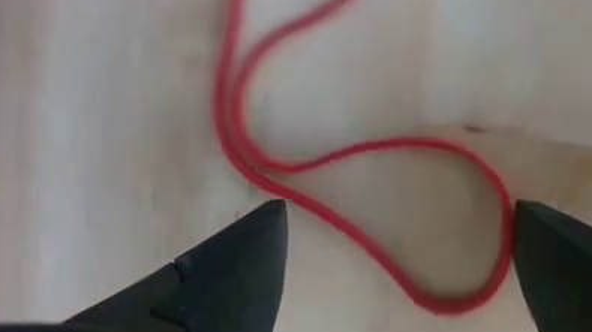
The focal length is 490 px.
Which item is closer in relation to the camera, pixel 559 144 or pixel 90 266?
pixel 559 144

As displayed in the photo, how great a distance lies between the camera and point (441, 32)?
89 mm

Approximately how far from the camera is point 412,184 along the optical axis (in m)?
0.095

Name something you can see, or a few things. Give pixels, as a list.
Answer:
- red rubber band (334, 160)

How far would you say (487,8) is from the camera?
0.085 metres

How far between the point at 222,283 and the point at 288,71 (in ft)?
0.148

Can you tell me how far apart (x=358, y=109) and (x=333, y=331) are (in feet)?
0.156

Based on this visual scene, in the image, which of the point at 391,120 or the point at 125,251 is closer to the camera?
the point at 391,120

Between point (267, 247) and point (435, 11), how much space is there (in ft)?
0.176

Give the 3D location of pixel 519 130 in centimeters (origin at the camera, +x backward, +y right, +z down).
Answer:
(-8.8, 4.2, -0.7)

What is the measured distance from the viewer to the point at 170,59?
104mm

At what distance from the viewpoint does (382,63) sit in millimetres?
92

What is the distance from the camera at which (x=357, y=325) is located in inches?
4.09

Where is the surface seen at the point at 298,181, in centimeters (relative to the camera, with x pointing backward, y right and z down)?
(-10.1, 0.1, 0.3)

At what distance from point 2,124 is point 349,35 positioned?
0.080 metres

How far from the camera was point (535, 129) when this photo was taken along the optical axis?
0.087 meters

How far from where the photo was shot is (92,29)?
107 millimetres
